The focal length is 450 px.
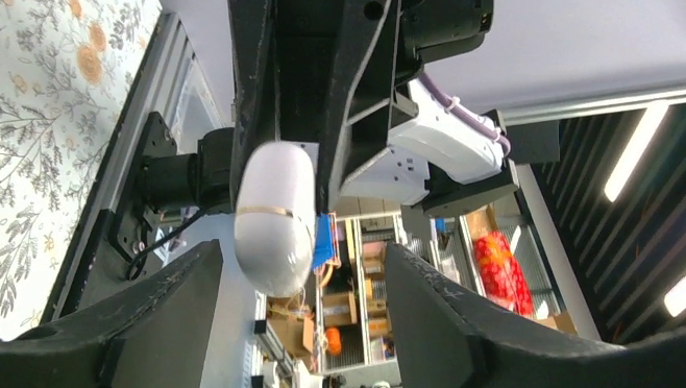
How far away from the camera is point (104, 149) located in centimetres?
44.3

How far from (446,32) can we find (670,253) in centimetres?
349.1

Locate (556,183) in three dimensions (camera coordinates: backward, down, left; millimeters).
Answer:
(-4527, -105, -2064)

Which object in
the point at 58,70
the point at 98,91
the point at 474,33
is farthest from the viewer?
the point at 98,91

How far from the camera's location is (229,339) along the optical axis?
73.9 cm

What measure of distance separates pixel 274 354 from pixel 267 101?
2.868ft

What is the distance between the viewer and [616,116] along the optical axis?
3471 millimetres

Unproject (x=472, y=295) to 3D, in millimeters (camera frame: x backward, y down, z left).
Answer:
(-101, 22, -28)

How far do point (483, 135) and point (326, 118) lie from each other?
0.340m

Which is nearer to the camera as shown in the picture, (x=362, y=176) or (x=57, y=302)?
(x=57, y=302)

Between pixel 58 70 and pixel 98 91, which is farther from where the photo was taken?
pixel 98 91

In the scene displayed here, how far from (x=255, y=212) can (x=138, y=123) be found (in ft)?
1.477

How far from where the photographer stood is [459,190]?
50.8 centimetres

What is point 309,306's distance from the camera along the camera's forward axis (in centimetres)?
403.4

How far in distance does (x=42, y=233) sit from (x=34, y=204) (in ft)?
0.077

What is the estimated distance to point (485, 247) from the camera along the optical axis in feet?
13.772

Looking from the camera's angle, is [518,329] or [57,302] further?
[57,302]

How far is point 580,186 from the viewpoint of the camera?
4110mm

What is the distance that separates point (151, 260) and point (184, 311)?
0.449m

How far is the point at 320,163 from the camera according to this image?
150mm

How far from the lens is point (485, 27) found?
27.3 centimetres

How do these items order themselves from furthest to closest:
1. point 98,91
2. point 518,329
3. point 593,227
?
1. point 593,227
2. point 98,91
3. point 518,329

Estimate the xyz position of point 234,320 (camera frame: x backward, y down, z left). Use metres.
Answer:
(-0.766, 0.221, 0.190)
